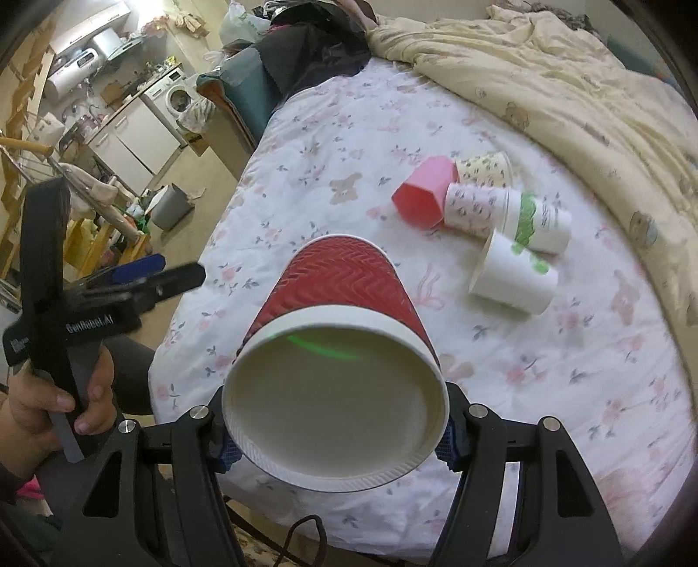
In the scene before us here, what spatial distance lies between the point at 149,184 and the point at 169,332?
2.469 meters

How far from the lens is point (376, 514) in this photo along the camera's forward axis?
0.600 ft

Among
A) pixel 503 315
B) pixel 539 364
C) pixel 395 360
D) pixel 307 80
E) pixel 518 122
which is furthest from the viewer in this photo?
pixel 307 80

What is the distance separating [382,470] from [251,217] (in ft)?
1.347

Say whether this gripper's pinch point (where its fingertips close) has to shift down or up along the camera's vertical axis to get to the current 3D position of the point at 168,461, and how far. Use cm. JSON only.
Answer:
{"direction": "down", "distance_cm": 1.9}

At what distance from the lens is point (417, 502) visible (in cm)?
18.0

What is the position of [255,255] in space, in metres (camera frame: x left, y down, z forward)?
(0.120, -0.050, 0.380)

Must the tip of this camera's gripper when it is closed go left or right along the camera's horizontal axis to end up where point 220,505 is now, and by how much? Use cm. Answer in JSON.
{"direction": "left", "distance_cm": 3.1}

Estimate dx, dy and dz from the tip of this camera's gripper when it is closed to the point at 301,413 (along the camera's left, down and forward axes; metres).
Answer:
(0.012, 0.001, -0.053)

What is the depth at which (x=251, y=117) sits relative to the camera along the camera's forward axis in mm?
512

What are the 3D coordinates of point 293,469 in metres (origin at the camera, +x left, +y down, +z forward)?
(0.016, 0.064, 0.080)

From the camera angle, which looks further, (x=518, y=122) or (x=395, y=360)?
(x=518, y=122)

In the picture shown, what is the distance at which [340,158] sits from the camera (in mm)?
426

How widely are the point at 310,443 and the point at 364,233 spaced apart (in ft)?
0.974

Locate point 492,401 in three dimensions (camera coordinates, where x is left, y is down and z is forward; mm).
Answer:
(-148, 106, 210)

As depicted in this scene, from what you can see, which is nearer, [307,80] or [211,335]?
[211,335]

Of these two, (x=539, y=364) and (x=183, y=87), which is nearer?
(x=539, y=364)

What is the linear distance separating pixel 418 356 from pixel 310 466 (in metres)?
0.056

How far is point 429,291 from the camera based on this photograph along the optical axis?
0.930ft

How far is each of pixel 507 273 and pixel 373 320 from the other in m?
0.200

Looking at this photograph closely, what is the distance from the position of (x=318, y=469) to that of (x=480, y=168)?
0.346 metres

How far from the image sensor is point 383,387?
7.4 centimetres

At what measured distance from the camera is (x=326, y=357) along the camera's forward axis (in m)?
0.072

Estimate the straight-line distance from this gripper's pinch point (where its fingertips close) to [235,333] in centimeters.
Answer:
23.1

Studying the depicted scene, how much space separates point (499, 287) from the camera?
217 millimetres

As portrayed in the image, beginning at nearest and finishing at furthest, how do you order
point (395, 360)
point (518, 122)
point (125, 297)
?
point (395, 360)
point (125, 297)
point (518, 122)

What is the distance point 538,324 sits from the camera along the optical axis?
0.225 meters
